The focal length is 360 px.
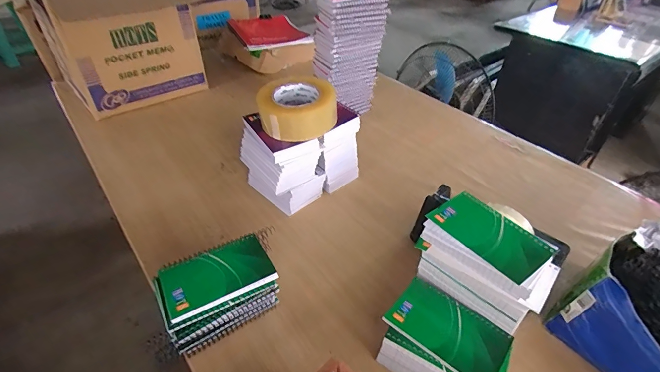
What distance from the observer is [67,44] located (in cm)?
82.5

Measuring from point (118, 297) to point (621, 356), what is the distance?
1.979 metres

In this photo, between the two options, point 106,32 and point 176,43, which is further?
point 176,43

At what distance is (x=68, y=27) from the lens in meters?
0.753

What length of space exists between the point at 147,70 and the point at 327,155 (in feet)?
2.030

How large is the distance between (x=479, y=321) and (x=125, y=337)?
1491 mm

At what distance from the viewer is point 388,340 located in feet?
1.360

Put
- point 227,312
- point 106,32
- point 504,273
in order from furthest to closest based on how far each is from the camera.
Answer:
point 106,32 → point 227,312 → point 504,273

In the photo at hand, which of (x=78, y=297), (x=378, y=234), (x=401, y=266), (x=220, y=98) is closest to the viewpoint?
(x=401, y=266)

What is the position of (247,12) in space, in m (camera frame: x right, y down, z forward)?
(-0.384, -0.808, 1.663)

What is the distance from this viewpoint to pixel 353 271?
57.2cm

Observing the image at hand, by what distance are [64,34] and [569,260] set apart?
3.607ft

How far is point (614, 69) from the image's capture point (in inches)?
84.73

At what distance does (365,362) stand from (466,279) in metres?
0.164

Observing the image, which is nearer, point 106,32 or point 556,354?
point 556,354

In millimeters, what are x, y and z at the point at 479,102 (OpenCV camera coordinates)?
(1088, -605, 2604)

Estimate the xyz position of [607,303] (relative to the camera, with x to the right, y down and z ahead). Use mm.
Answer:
(308, 131, 397)

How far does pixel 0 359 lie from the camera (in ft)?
5.068

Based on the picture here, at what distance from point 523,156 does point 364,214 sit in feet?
1.402

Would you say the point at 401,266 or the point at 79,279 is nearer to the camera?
the point at 401,266

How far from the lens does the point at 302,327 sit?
19.11 inches

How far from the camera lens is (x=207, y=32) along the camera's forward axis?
1.577 meters

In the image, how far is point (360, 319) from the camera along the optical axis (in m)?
0.504
